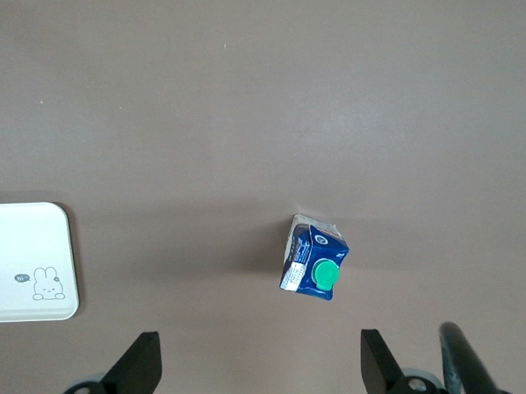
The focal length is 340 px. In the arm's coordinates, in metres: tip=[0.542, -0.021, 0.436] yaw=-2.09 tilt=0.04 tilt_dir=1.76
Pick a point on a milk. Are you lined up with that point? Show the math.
Milk: at (312, 261)
Spot straight below the gripper: (283, 209)
Offset right in the image ~ 0.040 m
Offset up in the image ~ -0.038 m
Image right, in the arm's axes = (cos(yaw), sin(yaw)) = (cos(-2.09), sin(-2.09)) = (-0.496, -0.868)
Image up, in the arm's axes = (-sin(yaw), cos(yaw)) = (0.868, -0.496)
Move = offset right * image right + offset up * image up = 0.040 * (-0.496, -0.868) + (-0.038) * (0.868, -0.496) = (-0.053, -0.016) m
New position = tip + move = (0.542, -0.021) + (-0.053, -0.016) = (0.489, -0.037) m
Distance to move = sqrt((-0.053)**2 + (-0.016)**2) = 0.055 m
Lined up (within 0.02 m)? 0.055 >= 0.02, so no
